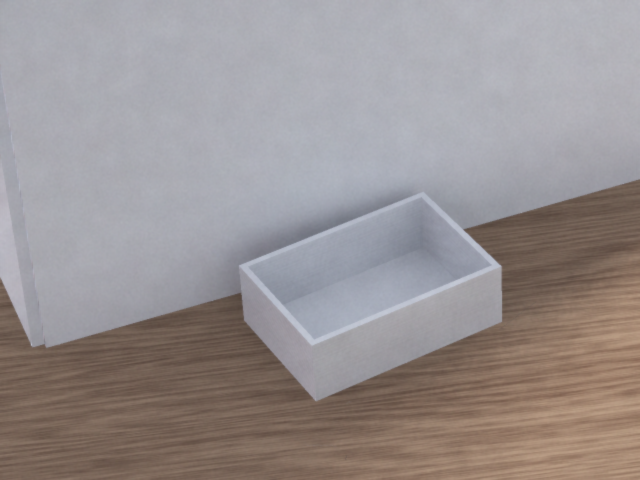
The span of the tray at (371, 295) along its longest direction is 0.4 ft.
